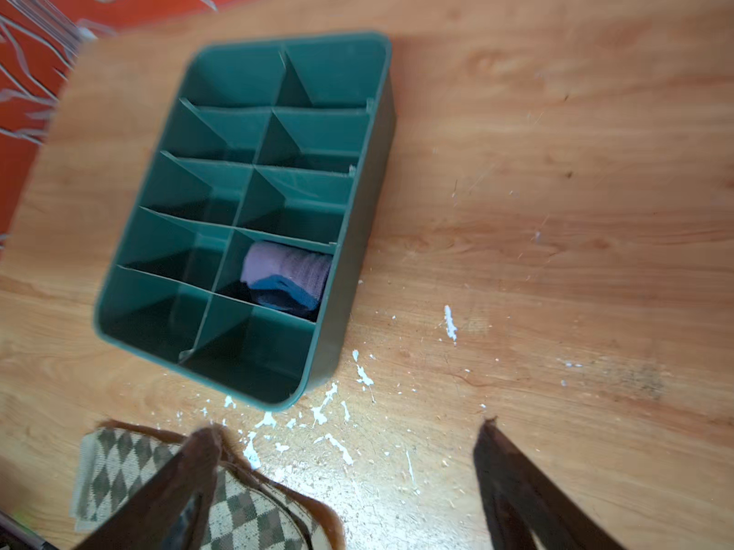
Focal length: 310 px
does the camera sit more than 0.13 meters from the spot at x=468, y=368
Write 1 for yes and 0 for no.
1
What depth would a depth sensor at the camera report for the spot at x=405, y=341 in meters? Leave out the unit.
0.286
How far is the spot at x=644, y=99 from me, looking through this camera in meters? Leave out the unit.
0.280
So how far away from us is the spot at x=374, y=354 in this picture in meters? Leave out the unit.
0.291
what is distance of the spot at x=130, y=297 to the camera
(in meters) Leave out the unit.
0.311
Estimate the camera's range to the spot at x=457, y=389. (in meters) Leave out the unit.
0.267
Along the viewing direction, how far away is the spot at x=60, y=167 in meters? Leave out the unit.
0.489
